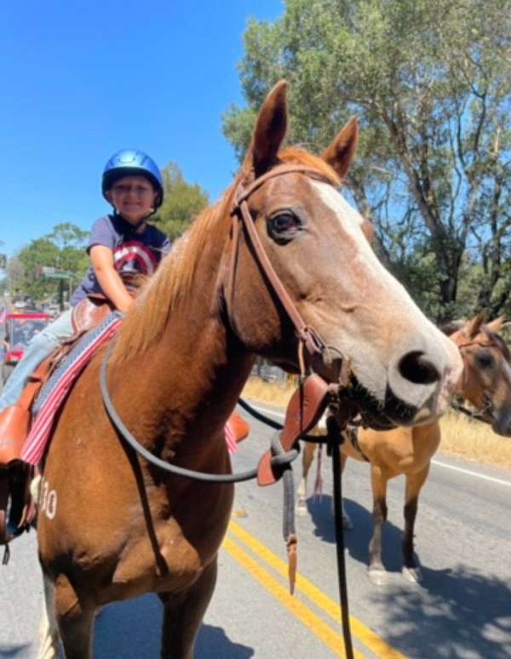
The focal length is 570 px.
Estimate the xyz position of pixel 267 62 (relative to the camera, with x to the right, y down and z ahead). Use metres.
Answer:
(0.43, -9.37, 20.02)

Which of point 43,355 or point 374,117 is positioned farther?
point 374,117

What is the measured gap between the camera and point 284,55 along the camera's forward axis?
1956 cm

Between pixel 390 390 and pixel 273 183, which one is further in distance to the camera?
pixel 273 183

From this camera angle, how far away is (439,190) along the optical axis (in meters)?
19.2

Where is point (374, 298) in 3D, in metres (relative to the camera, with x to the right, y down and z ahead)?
(0.34, -0.09, 1.64)

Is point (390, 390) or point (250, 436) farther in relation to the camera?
point (250, 436)

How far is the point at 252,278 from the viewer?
1.86 m

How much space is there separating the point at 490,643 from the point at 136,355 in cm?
321

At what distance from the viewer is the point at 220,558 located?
16.3 feet

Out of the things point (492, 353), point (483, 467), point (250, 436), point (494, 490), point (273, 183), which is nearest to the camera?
point (273, 183)

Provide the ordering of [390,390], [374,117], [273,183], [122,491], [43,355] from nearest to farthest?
[390,390]
[273,183]
[122,491]
[43,355]
[374,117]

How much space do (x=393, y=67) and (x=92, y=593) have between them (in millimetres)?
16645

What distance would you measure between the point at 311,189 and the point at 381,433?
12.0 feet

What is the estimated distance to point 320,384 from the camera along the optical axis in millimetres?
1693

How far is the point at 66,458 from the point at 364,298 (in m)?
1.50

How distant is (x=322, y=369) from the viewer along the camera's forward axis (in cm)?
170

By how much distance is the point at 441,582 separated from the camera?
472cm

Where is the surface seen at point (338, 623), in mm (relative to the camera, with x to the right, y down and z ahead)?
(571, 2024, 3924)

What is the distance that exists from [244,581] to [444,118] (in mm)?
17206

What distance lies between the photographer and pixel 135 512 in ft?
7.27

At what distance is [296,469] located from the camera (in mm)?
8352

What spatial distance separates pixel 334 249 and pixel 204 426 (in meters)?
0.88
